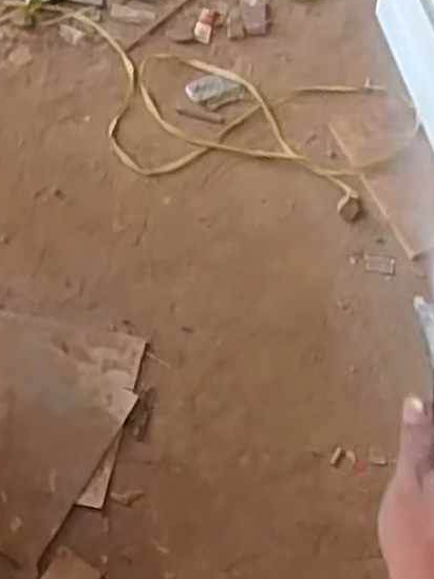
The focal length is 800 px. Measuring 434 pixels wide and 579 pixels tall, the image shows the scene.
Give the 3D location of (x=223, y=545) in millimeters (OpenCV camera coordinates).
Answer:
(10, 427, 1305)

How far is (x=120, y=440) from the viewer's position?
1.41m

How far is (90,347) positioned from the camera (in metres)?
1.49

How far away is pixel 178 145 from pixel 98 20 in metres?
0.39

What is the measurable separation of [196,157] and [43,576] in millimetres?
887

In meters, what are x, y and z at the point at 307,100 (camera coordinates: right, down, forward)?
(0.201, -0.414, 1.795)

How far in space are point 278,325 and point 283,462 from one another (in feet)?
0.86

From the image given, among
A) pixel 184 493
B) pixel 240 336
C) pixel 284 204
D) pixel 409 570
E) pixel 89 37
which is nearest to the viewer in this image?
pixel 409 570

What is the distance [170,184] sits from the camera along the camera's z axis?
166.9cm

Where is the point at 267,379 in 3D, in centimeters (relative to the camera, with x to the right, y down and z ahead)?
(9.4, 16.6, 146.7)

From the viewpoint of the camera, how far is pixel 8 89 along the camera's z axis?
1.77m

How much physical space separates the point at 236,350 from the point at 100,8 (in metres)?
0.91

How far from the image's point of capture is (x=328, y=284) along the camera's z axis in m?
1.58

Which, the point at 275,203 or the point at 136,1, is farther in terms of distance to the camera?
the point at 136,1

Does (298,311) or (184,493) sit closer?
(184,493)

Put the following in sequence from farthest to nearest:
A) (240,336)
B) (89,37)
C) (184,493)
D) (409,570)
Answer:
(89,37) → (240,336) → (184,493) → (409,570)

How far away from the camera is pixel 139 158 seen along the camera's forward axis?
169.6 cm

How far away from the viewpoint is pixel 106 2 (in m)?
1.90

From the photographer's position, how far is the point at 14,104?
1.75 meters

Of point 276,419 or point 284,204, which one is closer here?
point 276,419

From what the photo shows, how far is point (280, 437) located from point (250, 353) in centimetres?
16.4

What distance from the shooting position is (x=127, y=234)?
160.2 centimetres

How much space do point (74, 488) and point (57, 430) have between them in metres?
0.11
